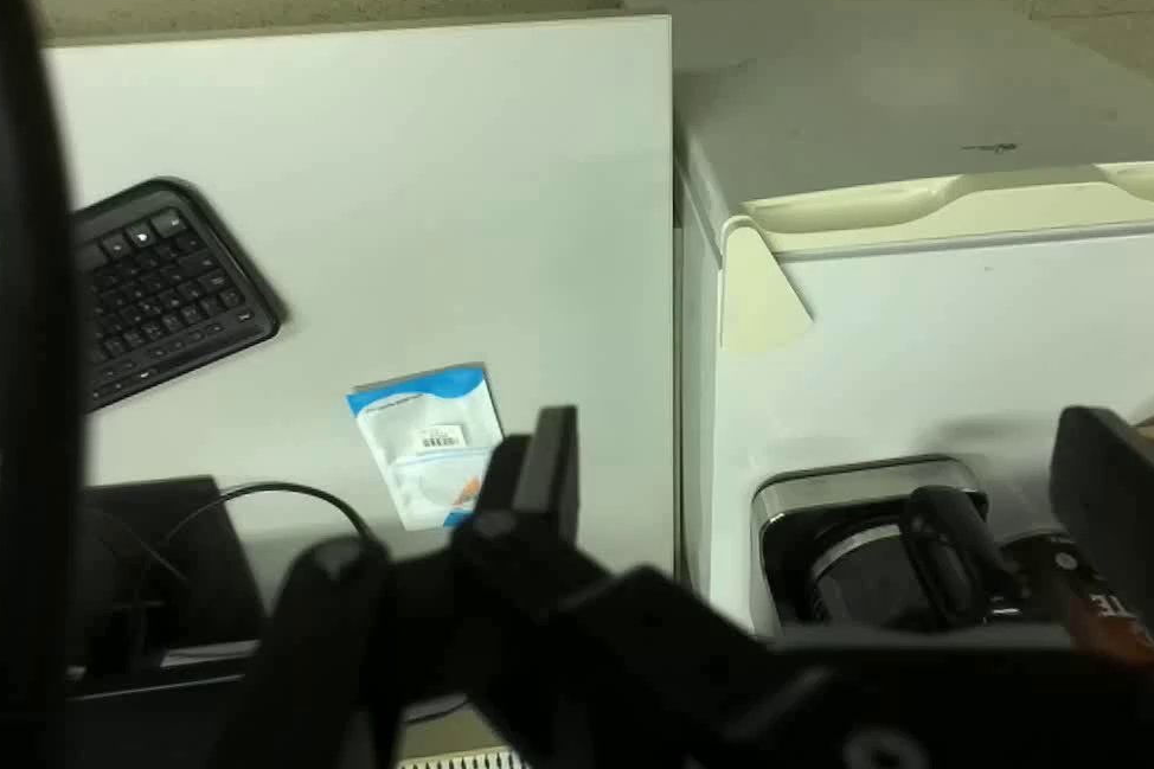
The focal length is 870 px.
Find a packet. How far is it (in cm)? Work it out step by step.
Pixel: (434, 450)
Edges: (375, 464), (502, 429)
Apparent span = √((502 - 375)² + (464 - 429)²) = 132 px
True span ≈ 13.9 cm
Distance from the camera = focal length × true span / apparent span = 870 × 13.9 / 132 = 91.6 cm
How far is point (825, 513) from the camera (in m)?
0.80
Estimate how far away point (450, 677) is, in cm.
11.4
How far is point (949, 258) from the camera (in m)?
0.69
